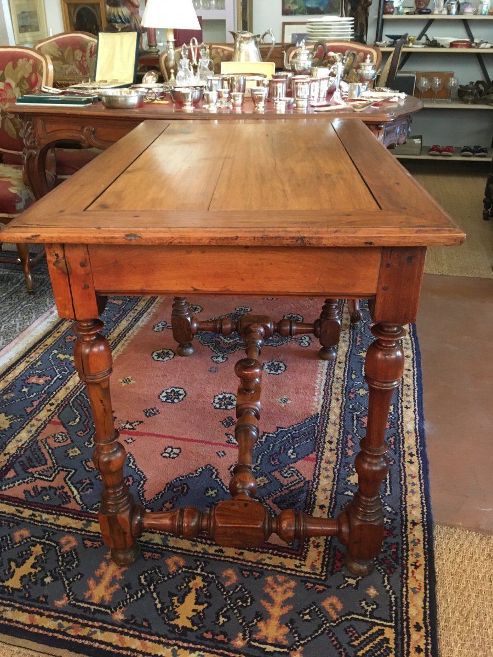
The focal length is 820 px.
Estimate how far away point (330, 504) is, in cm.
218.5
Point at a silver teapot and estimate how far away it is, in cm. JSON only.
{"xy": [304, 58], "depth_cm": 317.2}
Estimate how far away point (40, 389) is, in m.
2.564
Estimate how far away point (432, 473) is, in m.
2.268
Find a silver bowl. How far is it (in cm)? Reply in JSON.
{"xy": [121, 98], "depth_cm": 292.2}
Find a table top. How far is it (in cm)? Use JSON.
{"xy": [222, 115], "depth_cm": 283.7}
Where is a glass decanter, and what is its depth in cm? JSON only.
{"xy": [184, 69], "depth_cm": 323.9}
